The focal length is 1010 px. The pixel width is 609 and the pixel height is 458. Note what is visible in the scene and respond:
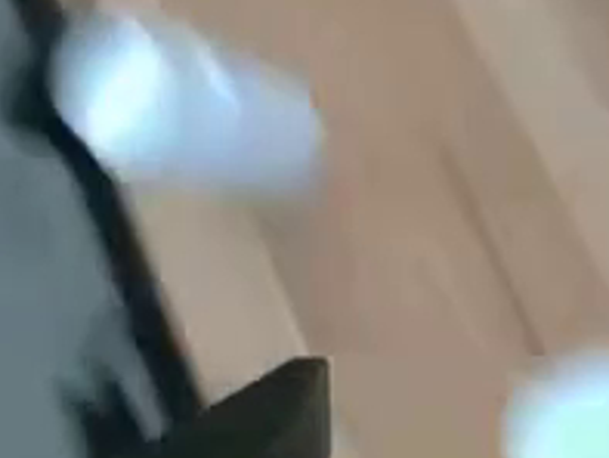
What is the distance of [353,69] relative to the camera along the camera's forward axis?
1.052 ft

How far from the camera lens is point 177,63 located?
0.893ft

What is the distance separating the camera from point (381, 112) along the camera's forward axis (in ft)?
1.03

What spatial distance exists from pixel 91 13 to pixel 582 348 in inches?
9.10

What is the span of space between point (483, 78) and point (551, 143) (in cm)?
3.0

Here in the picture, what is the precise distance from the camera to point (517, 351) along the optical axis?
0.28m

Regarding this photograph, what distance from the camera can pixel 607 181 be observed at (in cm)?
26.7

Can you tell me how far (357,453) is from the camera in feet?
1.00

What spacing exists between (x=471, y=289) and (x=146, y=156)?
9.7 centimetres

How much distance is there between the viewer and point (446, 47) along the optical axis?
302mm

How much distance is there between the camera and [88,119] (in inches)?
11.02

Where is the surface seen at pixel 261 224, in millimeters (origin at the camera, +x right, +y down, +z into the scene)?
(-13, -2, 335)

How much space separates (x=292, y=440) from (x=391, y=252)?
0.22m

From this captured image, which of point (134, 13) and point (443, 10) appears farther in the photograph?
point (134, 13)

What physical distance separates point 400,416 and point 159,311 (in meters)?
0.10

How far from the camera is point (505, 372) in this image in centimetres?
27.9

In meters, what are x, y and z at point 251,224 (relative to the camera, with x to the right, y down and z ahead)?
(-0.016, -0.002, 0.337)

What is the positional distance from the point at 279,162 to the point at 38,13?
15.5 centimetres

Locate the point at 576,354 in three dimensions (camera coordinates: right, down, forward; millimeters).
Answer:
(75, 34, 267)
